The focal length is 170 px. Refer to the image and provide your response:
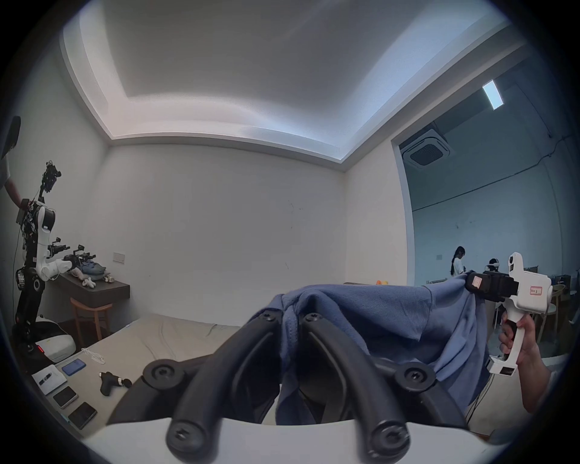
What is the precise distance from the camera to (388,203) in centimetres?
133.2

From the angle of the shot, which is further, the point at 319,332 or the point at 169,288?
the point at 169,288

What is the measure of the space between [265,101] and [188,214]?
1400mm

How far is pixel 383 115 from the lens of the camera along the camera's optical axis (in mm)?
1228

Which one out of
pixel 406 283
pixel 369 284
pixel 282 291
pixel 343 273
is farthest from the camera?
pixel 343 273

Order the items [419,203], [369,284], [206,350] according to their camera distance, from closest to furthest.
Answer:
[206,350] < [369,284] < [419,203]

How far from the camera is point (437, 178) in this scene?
12.117 feet

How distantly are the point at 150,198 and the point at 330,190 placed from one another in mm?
2025

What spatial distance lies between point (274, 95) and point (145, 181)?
1.632m

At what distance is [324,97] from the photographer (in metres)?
1.354

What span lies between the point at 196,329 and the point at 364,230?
1.810 meters

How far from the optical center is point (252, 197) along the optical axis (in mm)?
1687

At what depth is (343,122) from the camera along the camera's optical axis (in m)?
1.656

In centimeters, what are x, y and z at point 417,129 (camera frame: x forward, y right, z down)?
(103.3, 109.9, -89.4)

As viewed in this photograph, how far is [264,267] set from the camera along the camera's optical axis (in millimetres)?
1602

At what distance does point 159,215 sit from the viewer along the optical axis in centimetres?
138.2

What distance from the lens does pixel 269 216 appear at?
1.704 m

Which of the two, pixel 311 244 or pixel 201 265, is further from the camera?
pixel 311 244

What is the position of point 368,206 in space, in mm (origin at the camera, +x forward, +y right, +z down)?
(1595, 781, -264)

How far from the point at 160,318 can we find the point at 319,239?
1.789 m

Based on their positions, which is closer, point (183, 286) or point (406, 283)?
point (406, 283)

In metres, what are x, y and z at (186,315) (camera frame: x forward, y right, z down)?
(1.309, -0.973, 0.781)

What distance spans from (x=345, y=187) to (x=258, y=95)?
147.7 centimetres
